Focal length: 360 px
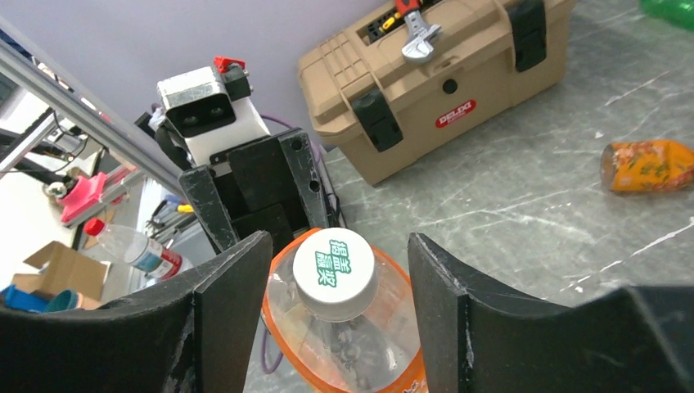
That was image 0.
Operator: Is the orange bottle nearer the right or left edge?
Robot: right
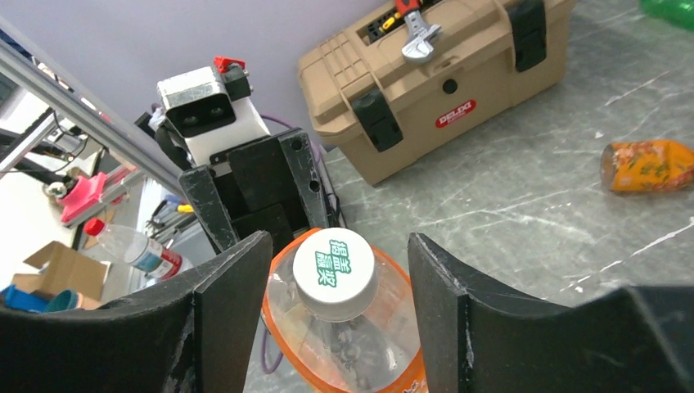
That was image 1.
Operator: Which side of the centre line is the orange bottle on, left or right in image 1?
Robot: right
